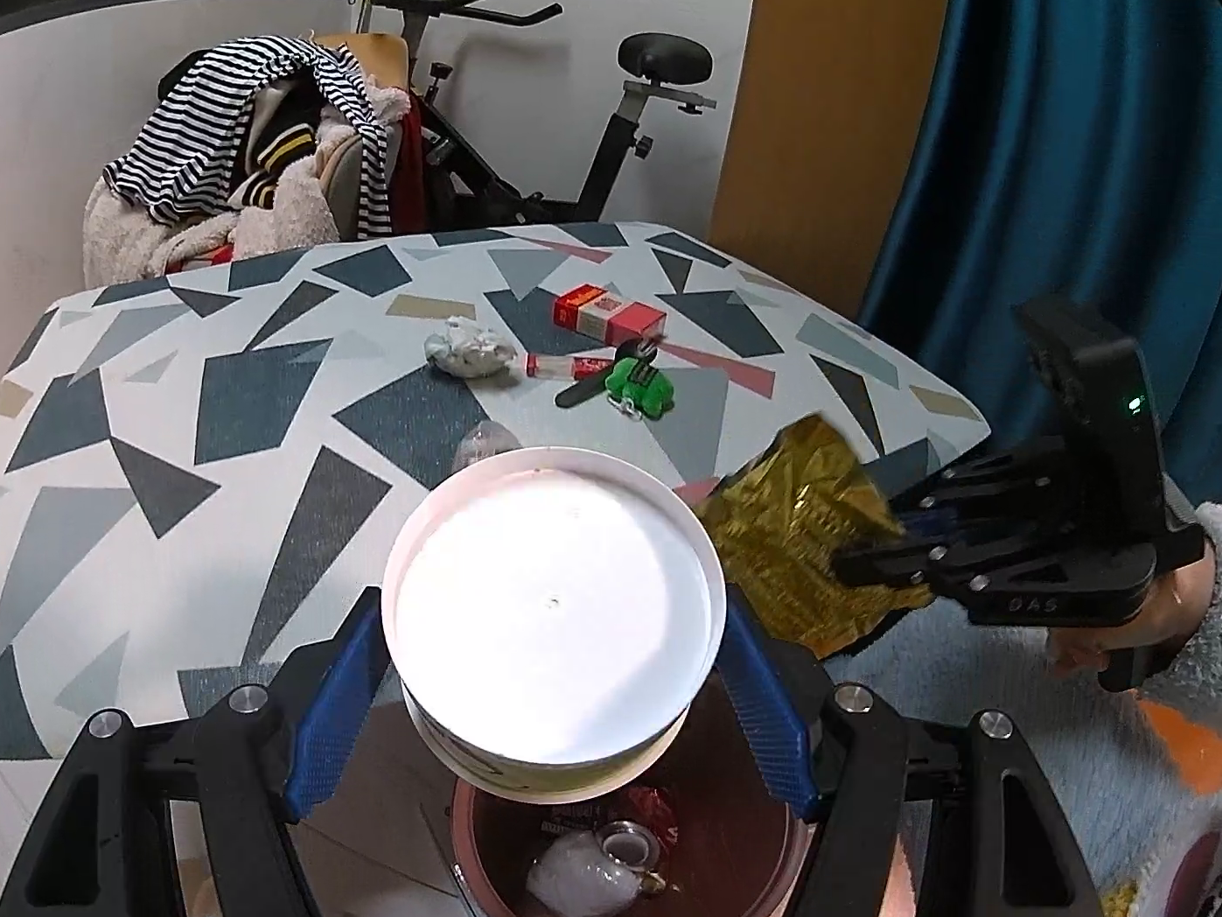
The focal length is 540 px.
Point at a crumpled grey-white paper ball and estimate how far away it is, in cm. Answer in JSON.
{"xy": [470, 347], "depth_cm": 37.2}
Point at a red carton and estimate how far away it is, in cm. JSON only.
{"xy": [610, 312], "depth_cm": 46.2}
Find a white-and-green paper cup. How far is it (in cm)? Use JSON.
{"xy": [553, 621], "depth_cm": 10.2}
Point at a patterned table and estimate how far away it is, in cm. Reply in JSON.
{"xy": [115, 534], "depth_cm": 24.7}
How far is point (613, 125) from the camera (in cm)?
101.2
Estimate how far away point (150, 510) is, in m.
0.265
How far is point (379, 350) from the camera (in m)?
0.426
